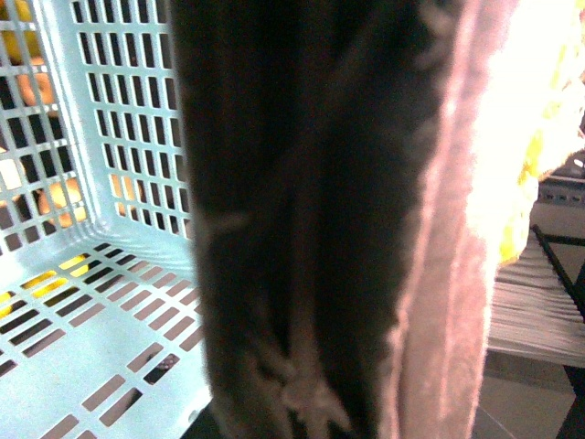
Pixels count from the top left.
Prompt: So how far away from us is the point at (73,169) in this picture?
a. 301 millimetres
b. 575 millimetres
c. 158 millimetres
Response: a

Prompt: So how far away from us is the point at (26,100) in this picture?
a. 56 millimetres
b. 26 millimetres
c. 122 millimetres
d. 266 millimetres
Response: d

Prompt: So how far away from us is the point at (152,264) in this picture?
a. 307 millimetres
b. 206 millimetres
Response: a

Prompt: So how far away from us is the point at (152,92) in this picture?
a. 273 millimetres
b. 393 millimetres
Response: a

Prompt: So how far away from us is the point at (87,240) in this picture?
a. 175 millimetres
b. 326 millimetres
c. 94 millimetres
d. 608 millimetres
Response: b

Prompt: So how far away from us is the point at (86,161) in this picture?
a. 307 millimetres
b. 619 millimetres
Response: a

